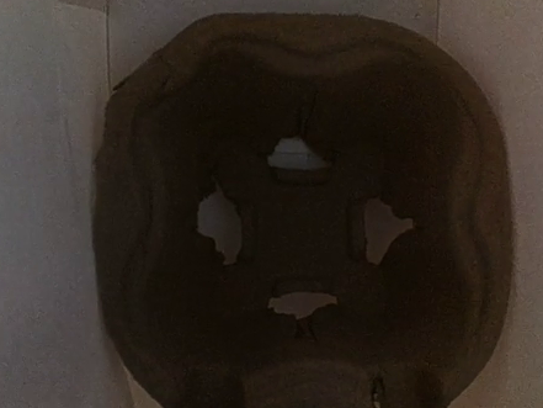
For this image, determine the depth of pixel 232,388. 7.9 centimetres
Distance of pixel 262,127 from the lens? 10.5 centimetres
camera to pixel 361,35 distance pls 8.6 centimetres
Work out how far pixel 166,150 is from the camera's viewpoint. 9.5 centimetres
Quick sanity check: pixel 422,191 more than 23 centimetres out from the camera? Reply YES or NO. NO
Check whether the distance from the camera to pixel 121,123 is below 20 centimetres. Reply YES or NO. YES
